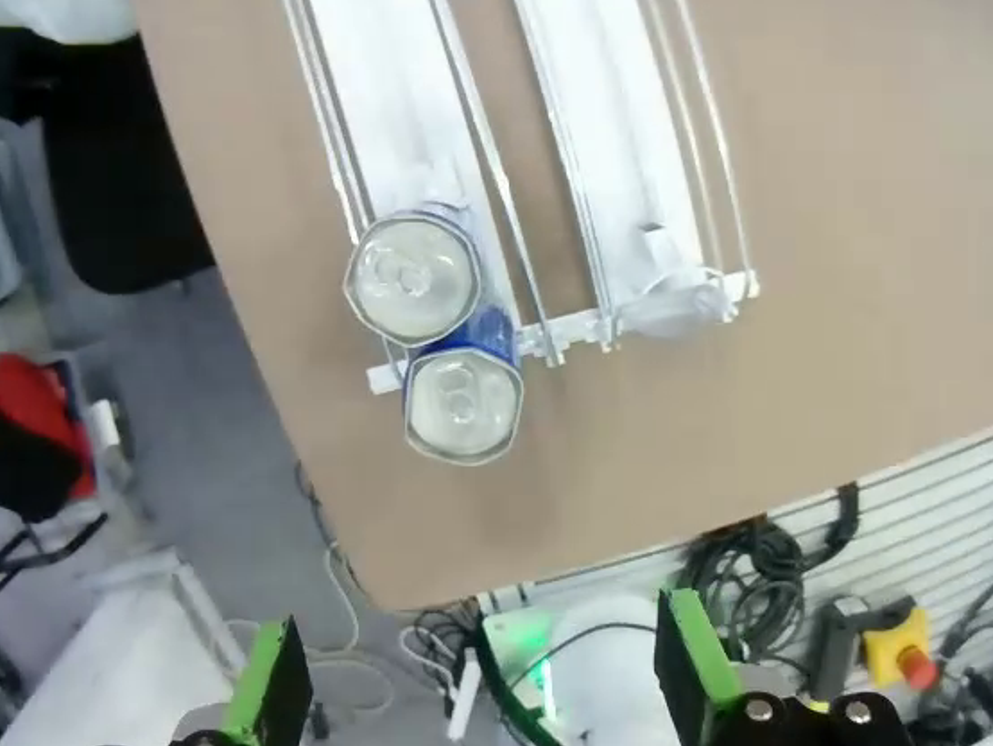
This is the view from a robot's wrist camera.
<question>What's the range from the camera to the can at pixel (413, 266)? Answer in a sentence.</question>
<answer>In camera coordinates, the can at pixel (413, 266) has a depth of 0.238 metres.</answer>
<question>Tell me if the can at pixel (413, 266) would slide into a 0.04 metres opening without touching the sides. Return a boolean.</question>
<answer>false</answer>
